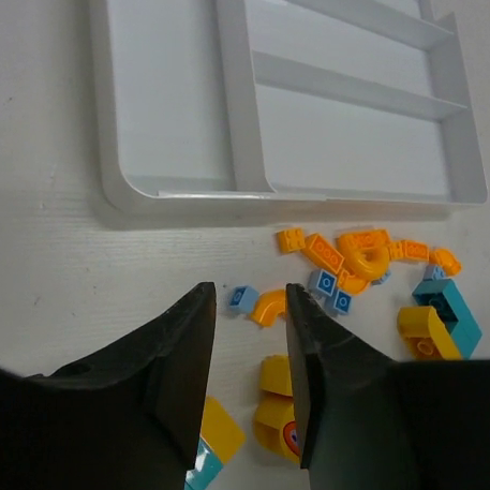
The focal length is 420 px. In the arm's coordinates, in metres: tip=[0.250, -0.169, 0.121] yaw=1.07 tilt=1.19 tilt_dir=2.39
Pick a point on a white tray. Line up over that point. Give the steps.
White tray: pixel (345, 95)
Spot straight below the gripper: (155, 313)
Gap right in the picture ~ 0.148 m
Gap up in the picture ~ 0.188 m
Picture right, in the arm's axes = (cos(yaw), sin(yaw)) = (cos(1.07), sin(1.07)) = (0.480, 0.877)
Picture up, in the arm's axes = (-sin(yaw), cos(yaw)) = (-0.877, 0.480)
Move = gap right * picture right + gap up * picture up = 0.148 * (0.480, 0.877) + 0.188 * (-0.877, 0.480) = (-0.094, 0.220) m
Target = tip + move = (0.250, -0.169) + (-0.094, 0.220) = (0.156, 0.051) m
Distance to move = sqrt((-0.094)**2 + 0.220**2) = 0.239 m
Lined up already (within 0.02 m)? 0.239 >= 0.02, so no
